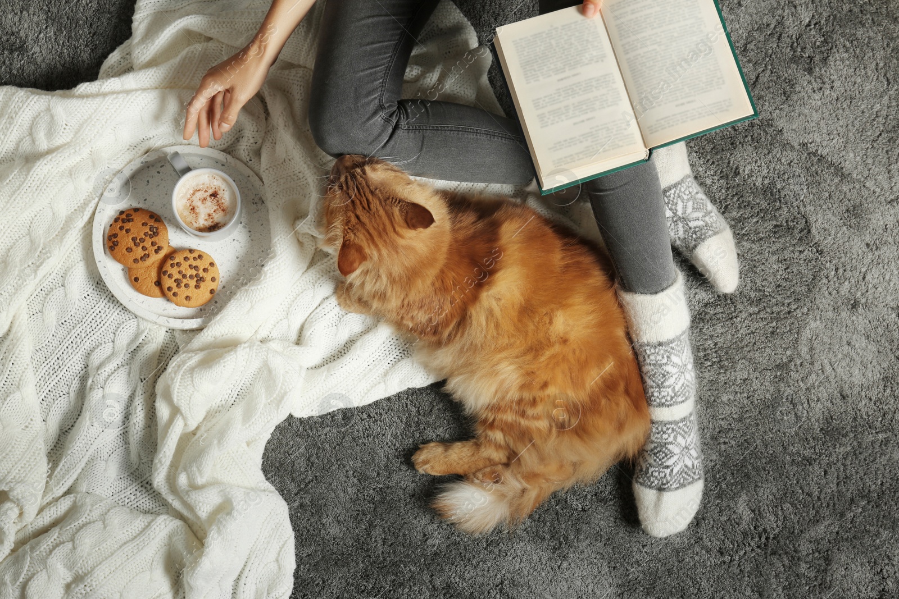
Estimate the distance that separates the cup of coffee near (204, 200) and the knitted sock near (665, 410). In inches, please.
25.3 inches or so.
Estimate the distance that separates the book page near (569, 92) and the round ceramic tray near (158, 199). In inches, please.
21.5 inches or so.
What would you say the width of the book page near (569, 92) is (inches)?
That'd be about 4.4 inches.
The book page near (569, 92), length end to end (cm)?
17.0 centimetres end to end.
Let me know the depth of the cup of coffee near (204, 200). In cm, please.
I'd estimate 81.9 centimetres.
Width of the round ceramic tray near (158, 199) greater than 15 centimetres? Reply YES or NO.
YES
